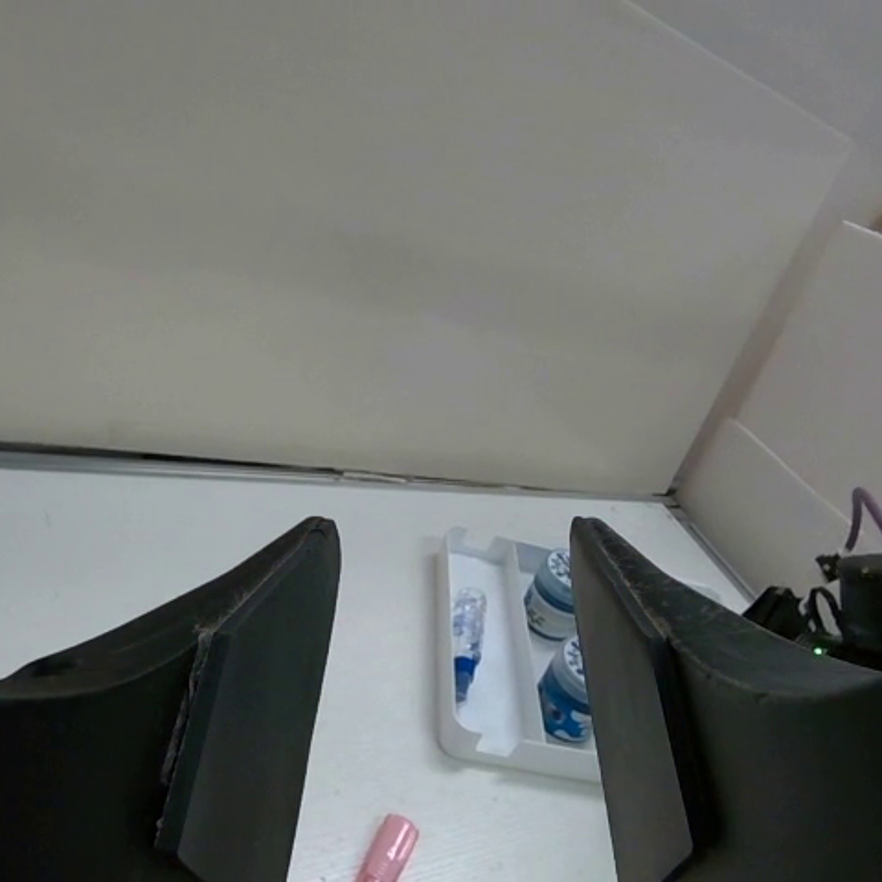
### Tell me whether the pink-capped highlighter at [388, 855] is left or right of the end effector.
left

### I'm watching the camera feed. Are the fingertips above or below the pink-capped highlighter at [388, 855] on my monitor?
above

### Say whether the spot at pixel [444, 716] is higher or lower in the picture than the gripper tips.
lower

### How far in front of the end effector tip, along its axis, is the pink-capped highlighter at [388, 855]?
0.010m

